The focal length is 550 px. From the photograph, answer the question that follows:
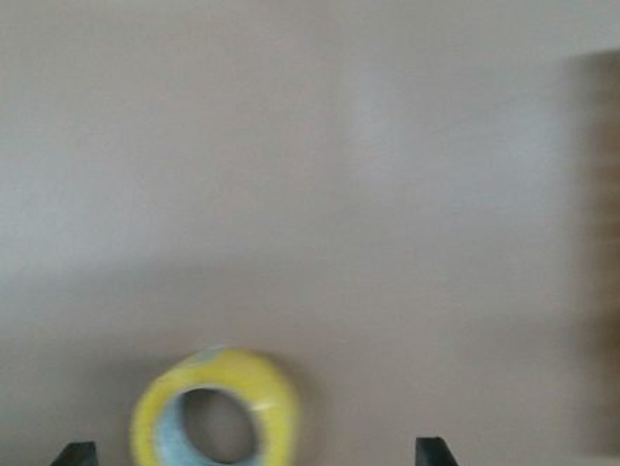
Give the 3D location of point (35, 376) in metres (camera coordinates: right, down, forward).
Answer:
(-0.225, 0.118, 0.435)

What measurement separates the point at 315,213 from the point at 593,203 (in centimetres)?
19.8

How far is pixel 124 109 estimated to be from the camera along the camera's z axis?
0.426m

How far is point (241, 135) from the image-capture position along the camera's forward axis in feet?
1.368

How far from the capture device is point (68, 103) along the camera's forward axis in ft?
1.412

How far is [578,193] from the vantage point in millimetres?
390

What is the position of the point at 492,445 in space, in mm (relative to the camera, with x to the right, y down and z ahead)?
(136, 158, 402)

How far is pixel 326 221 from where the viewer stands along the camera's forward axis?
1.352ft

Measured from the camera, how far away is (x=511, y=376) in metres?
0.400

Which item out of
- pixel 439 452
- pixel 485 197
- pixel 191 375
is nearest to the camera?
pixel 439 452

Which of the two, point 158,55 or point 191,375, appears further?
point 158,55

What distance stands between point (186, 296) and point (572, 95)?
32.0 centimetres

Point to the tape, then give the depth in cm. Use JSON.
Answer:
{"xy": [218, 432], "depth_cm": 41.7}

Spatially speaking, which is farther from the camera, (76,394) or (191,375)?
(76,394)

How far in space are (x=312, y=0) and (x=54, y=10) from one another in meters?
0.207

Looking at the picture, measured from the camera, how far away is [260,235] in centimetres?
41.6

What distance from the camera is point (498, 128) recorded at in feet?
1.307

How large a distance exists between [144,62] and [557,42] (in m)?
0.307
